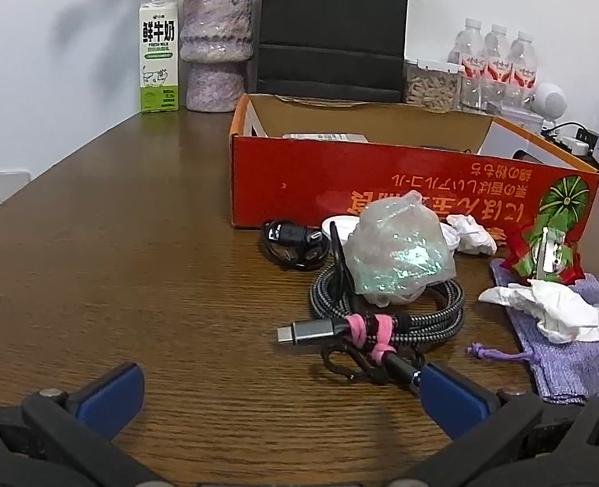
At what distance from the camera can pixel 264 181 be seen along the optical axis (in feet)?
1.018

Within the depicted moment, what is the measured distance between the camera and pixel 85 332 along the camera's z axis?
0.692ft

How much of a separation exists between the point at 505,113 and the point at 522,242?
22.08 inches

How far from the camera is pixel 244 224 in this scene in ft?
1.078

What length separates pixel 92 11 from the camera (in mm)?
744

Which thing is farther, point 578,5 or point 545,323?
point 578,5

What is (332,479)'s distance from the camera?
0.148 meters

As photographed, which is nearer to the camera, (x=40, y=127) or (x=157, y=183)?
(x=157, y=183)

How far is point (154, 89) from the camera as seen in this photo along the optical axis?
0.735 m

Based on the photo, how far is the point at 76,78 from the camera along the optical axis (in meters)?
0.811

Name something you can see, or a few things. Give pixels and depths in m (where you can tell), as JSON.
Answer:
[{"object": "purple pouch", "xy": [559, 364], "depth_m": 0.201}, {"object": "red cardboard box", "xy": [403, 184]}, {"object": "milk carton", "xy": [160, 51], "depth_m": 0.705}, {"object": "coiled braided cable", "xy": [391, 318]}, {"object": "black paper bag", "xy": [333, 16], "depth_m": 0.671}]

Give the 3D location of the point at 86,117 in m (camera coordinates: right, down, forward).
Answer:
(-0.468, -0.283, 0.851)

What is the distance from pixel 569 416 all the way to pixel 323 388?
12.5 centimetres

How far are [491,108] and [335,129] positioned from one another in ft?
1.301

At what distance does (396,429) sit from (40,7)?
1022 millimetres

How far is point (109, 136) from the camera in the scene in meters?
0.586

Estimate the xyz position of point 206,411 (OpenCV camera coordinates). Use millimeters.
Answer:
(-40, 72, 175)

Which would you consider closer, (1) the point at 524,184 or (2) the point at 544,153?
(1) the point at 524,184
